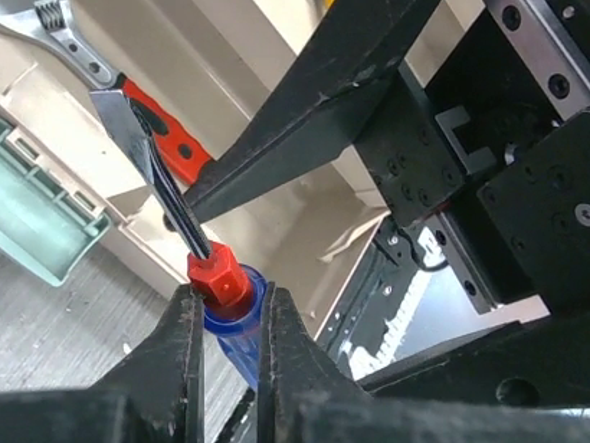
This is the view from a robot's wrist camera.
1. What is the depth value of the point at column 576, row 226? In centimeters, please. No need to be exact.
14 cm, roughly.
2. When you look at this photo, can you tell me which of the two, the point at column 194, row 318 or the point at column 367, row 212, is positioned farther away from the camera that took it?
My answer is the point at column 367, row 212.
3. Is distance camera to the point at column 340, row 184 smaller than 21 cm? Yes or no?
No.
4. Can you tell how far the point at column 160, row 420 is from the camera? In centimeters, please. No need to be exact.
6 cm.
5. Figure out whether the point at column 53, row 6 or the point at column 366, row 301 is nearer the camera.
Should be the point at column 53, row 6.
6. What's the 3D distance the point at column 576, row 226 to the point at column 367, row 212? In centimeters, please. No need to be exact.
My estimate is 33 cm.
